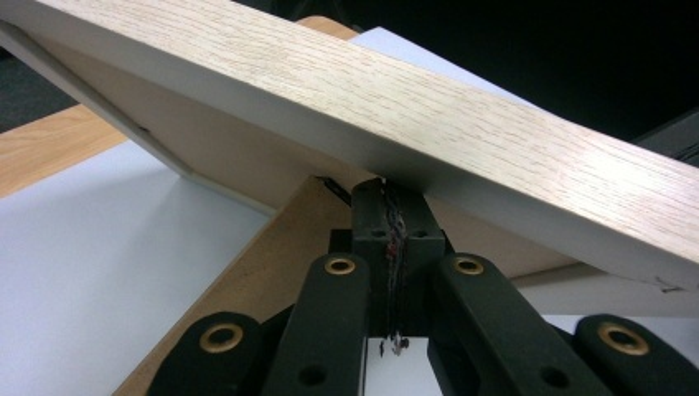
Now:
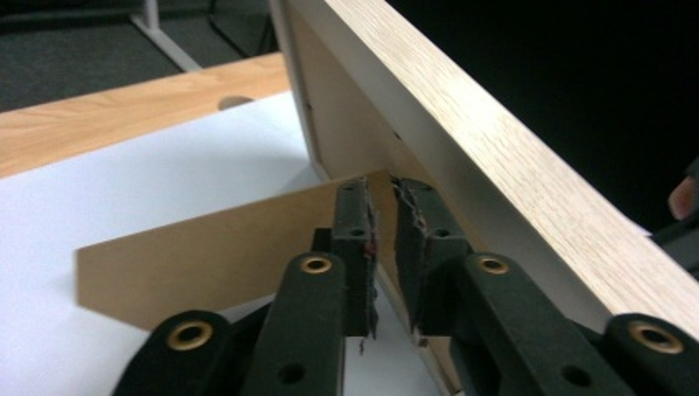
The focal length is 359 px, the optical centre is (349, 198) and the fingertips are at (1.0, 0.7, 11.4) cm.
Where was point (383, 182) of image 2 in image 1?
[316, 185]
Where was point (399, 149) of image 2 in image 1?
[314, 154]
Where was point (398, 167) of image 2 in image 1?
[323, 169]
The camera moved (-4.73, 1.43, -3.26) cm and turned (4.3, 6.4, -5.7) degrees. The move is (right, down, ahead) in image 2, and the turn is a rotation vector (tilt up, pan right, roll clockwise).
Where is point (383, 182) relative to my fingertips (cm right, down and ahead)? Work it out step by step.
In image 1: (316, 185)
Lens distortion: small
Corrected for the turn = (316, 185) rotated by (-4.3, -6.4, 5.7) degrees = (275, 207)
Shift in x = 275 - 383 = -108 px
Pixels from centre = 275 - 349 = -74 px
Depth = (focal length · move right - pixels from centre · move ahead) / shift = (359 · (-4.73) - (-74) · (-3.26)) / (-108) = (-1698.07 - 241.24) / (-108) = -1939.31 / (-108) = 18.0 cm
Right of the camera = (x - centre x) · depth / focal length = (383 - 349) · 18.0 / 359 = 1.7 cm
Down from the camera = (y - centre y) · depth / focal length = (182 - 198) · 18.0 / 359 = -0.8 cm
Offset = (right, down, depth) - fingertips = (1.7, -0.8, 18.0) - (1.0, 0.7, 11.4) = (0.7, -1.5, 6.6) cm
Would closing now pinch that exact spot? no
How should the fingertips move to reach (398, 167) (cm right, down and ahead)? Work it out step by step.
In image 1: (323, 169)
Lens distortion: small
Corrected for the turn = (323, 169) rotated by (-4.3, -6.4, 5.7) degrees = (284, 191)
Shift in x = 284 - 398 = -114 px
Pixels from centre = 284 - 349 = -65 px
Depth = (focal length · move right - pixels from centre · move ahead) / shift = (359 · (-4.73) - (-65) · (-3.26)) / (-114) = (-1698.07 - 211.9) / (-114) = -1909.97 / (-114) = 16.8 cm
Right of the camera = (x - centre x) · depth / focal length = (398 - 349) · 16.8 / 359 = 2.3 cm
Down from the camera = (y - centre y) · depth / focal length = (167 - 198) · 16.8 / 359 = -1.5 cm
Offset = (right, down, depth) - fingertips = (2.3, -1.5, 16.8) - (1.0, 0.7, 11.4) = (1.3, -2.2, 5.4) cm
Would closing now pinch that exact spot? no
